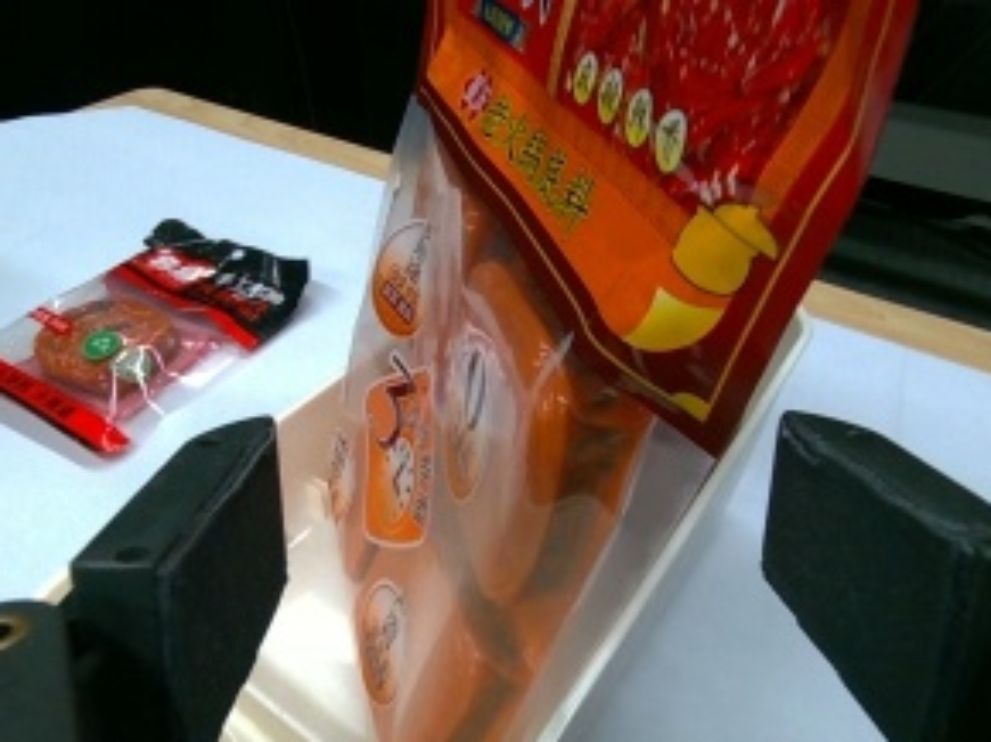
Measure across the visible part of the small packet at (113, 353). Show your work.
Physical span ≈ 15.3 cm
Edges: (28, 409), (269, 253)
Span in the image = √((269 − 28)² + (409 − 253)²) = 287 px
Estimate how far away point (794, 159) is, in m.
0.087
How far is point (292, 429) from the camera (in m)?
0.266
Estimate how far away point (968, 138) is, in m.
1.434
